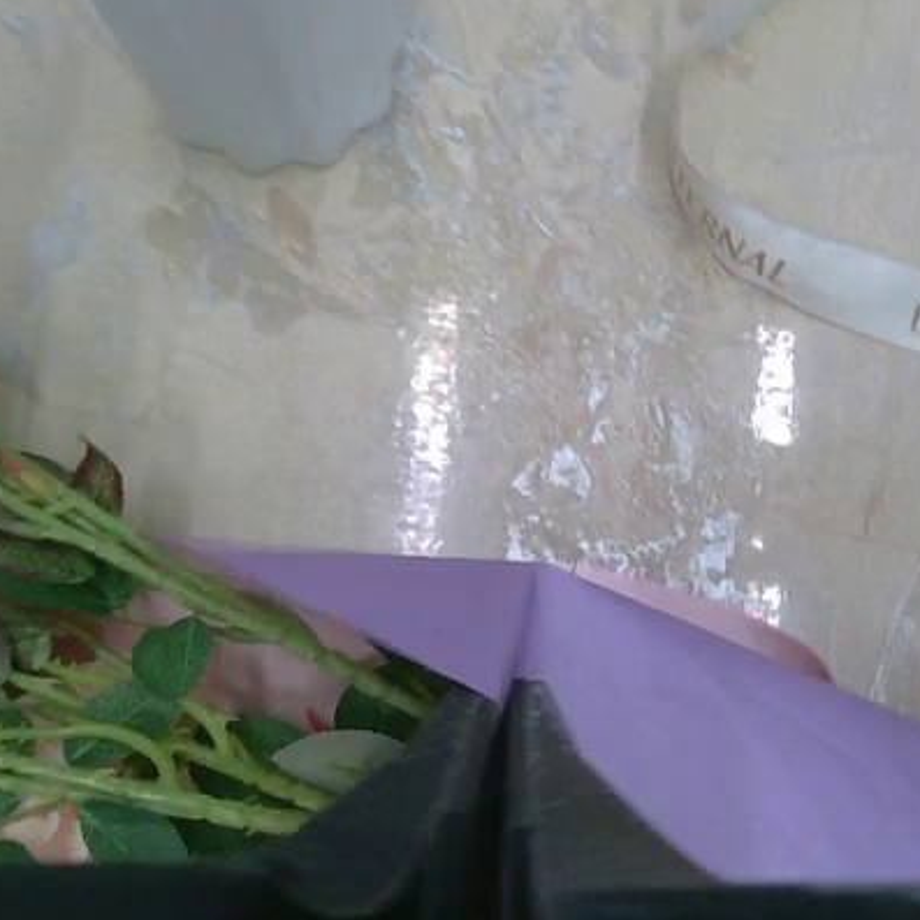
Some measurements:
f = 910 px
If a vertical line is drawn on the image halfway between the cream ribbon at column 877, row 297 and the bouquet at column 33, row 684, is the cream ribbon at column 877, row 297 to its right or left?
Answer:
right
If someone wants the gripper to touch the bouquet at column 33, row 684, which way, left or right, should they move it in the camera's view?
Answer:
left
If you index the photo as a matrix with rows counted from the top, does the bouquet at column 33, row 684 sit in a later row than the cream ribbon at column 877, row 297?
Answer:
yes
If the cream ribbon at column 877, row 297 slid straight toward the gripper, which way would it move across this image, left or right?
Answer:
left
